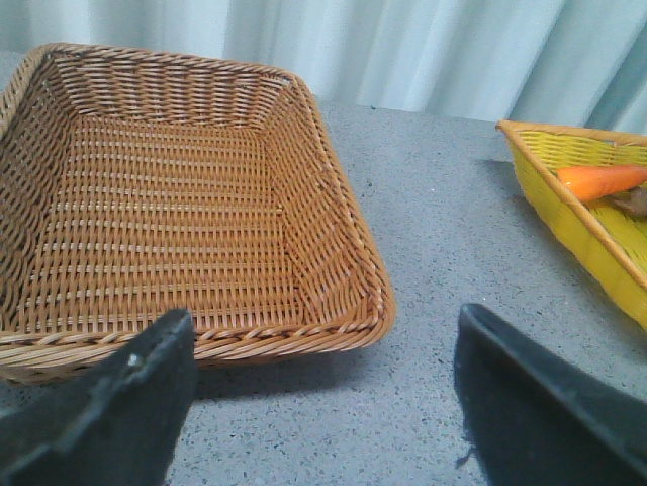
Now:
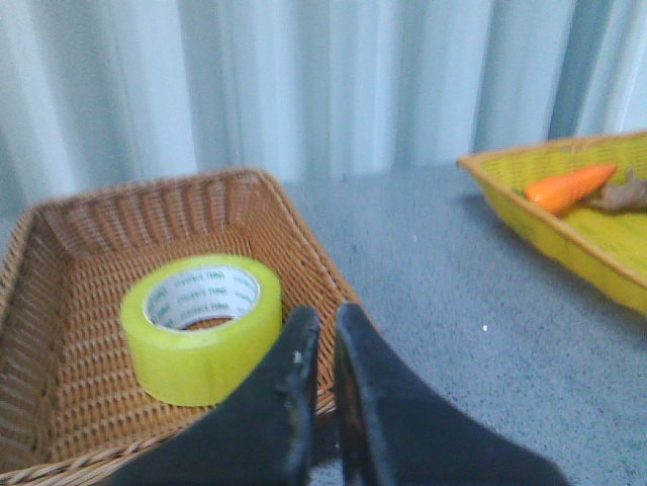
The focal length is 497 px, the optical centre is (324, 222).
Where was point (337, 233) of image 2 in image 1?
[354, 163]
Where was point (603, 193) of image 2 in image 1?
[631, 196]
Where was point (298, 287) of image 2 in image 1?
[310, 210]
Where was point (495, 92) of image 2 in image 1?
[553, 60]
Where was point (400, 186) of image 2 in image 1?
[429, 133]
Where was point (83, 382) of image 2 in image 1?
[64, 245]
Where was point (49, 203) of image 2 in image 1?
[63, 45]
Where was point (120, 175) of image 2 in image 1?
[140, 39]
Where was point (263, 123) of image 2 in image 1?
[304, 24]
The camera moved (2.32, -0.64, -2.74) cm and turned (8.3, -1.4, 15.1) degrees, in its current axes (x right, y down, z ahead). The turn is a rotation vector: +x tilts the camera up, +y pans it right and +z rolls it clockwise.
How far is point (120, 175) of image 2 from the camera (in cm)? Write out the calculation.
Same point in image 1: (140, 39)
Lens distortion: small
With the camera's turn undone = (140, 39) rotated by (-8.3, 1.4, -15.1) degrees = (129, 167)
Disparity in x = 129 - 120 = 9 px, too small to triangulate
Depth by eye ≈ 66.4 cm
